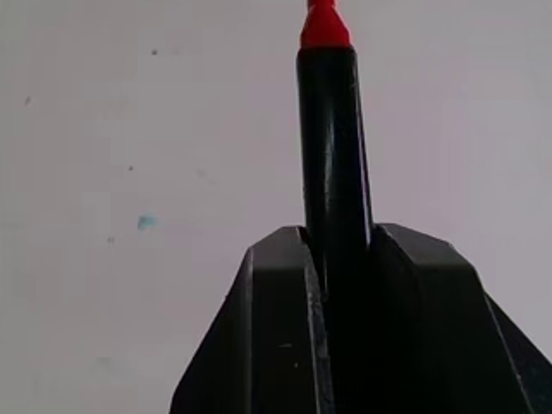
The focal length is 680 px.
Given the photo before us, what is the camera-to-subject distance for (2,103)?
180 mm

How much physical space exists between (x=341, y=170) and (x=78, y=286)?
9.5cm

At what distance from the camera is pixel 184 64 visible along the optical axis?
211 mm

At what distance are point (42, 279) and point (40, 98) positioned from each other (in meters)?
0.053

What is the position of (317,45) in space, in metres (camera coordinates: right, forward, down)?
(0.006, 0.101, -0.024)

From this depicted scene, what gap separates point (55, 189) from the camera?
175 mm

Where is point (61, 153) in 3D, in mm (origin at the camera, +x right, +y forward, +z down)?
(-58, 180, -14)

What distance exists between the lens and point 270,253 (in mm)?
86

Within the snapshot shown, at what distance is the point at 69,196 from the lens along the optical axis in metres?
0.176

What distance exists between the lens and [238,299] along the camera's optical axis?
7.5 centimetres

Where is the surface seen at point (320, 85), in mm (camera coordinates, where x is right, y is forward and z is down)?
(6, 99, -18)

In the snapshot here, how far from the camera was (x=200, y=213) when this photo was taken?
0.622 feet

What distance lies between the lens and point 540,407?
0.063 meters

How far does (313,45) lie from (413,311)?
1.84 inches

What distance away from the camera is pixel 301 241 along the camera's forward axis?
92 mm
